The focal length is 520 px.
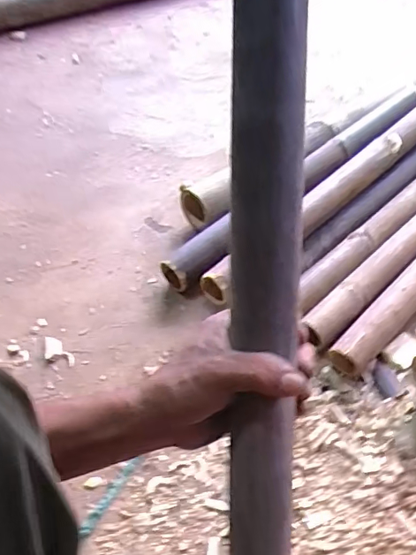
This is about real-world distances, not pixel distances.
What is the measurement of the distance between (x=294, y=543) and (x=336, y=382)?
239 mm

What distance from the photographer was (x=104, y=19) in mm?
1434

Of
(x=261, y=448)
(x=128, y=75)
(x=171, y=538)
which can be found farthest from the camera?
(x=128, y=75)

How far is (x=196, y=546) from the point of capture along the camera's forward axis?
1.881 ft

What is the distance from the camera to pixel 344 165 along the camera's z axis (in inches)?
35.69

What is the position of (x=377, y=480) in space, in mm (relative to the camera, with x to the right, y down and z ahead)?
(218, 260, 614)

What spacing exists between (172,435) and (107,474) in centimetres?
31.1

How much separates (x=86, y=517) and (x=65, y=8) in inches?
49.11

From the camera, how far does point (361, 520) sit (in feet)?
1.911

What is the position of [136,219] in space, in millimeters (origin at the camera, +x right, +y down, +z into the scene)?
(-126, -97, 975)

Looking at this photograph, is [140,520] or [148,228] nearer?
[140,520]

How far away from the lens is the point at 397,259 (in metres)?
0.834

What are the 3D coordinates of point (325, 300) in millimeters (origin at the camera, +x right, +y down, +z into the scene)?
(179, 38, 776)

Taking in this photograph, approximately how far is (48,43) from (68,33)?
0.078 m

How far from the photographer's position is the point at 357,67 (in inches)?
51.84

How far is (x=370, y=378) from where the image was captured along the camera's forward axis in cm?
72.4

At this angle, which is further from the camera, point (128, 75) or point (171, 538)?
point (128, 75)

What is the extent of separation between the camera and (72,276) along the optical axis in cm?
88.5

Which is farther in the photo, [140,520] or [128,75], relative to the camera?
[128,75]

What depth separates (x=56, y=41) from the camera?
1329 millimetres

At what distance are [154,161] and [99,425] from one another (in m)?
0.789

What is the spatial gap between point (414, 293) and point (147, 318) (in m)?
0.411

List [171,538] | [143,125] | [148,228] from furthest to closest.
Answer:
[143,125] → [148,228] → [171,538]
